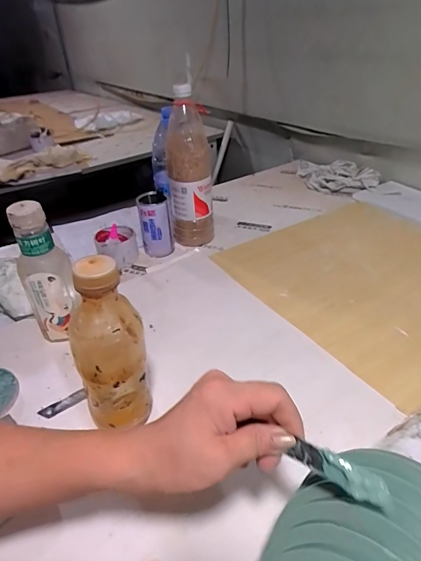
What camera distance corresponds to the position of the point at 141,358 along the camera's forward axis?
1.188 ft

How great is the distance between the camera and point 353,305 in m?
0.58

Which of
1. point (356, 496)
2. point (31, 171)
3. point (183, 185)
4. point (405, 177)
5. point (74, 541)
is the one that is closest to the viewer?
point (356, 496)

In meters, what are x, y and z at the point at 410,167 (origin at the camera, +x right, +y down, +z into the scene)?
(0.534, -0.302, 0.966)

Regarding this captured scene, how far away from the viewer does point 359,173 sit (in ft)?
3.24

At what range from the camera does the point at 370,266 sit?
0.64 m

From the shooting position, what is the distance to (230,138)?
148.5 centimetres

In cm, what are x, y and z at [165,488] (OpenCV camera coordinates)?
(-3.0, 13.5, 23.6)

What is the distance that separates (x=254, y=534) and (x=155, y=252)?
0.55 metres

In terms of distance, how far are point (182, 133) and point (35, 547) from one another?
64.1 cm

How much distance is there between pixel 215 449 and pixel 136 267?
1.782 ft

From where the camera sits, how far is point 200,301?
23.24 inches

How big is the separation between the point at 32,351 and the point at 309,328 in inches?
16.29

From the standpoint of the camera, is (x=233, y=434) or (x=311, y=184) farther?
(x=311, y=184)

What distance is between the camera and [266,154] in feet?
5.06

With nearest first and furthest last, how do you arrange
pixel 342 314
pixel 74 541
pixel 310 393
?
pixel 74 541 < pixel 310 393 < pixel 342 314

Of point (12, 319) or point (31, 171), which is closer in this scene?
point (12, 319)

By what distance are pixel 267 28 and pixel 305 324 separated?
3.461 ft

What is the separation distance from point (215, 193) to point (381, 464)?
87.8 cm

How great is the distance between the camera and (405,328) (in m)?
0.54

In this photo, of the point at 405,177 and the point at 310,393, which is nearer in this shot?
the point at 310,393

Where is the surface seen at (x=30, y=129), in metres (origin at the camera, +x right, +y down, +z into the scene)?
(-0.745, -0.626, 1.498)

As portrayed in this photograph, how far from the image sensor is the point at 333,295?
60.2cm
